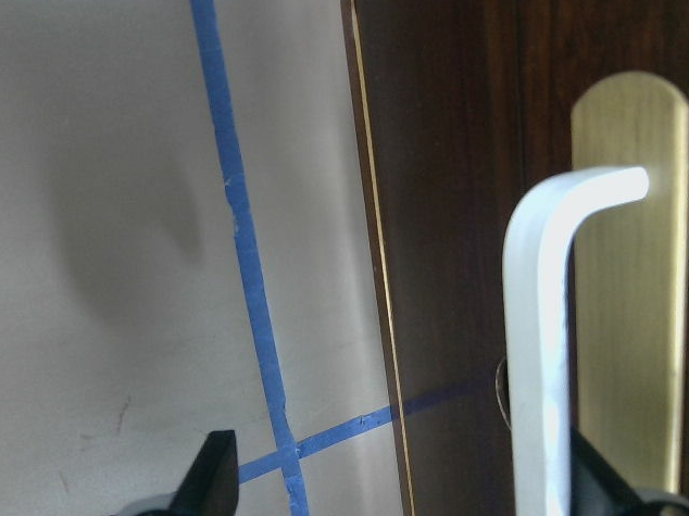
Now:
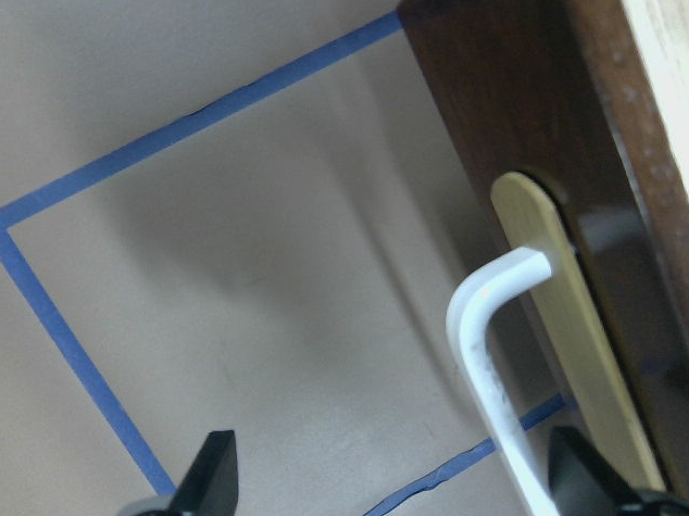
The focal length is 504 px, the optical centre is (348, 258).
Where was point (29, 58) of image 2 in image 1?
out of view
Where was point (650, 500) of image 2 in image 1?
on the gripper
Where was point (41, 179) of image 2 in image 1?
out of view
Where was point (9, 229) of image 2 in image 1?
out of view
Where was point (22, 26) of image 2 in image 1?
out of view
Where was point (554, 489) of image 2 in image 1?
on the gripper
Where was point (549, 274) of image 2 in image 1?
moved
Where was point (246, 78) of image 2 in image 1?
out of view
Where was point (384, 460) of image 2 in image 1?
out of view
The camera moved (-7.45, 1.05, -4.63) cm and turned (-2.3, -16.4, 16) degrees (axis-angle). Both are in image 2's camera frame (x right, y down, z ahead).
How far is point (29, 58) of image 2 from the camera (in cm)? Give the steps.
In image 1: out of view, so can't triangulate
Estimated depth: about 23.7 cm
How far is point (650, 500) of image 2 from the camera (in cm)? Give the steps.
In image 1: it moves with the camera, so can't triangulate
Estimated depth: about 10.6 cm
